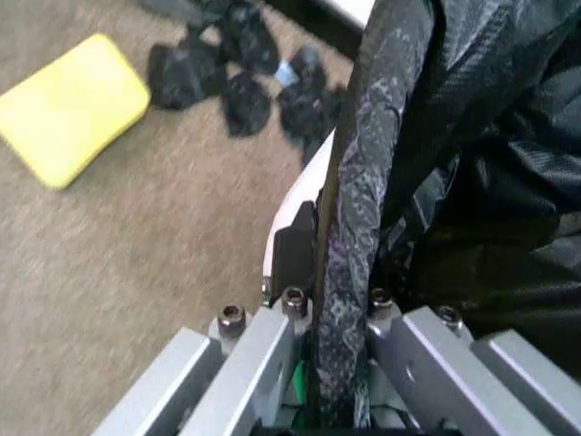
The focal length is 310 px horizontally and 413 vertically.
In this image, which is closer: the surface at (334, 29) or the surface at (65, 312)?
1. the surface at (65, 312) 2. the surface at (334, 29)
1
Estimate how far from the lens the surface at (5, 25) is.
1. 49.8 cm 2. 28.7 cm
2
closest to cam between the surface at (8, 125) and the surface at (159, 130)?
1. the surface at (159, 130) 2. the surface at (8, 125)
2
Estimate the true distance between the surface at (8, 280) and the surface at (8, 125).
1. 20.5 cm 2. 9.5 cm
2
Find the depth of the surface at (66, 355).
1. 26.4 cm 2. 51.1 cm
1
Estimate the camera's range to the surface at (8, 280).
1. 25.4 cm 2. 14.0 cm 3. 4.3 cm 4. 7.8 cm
1
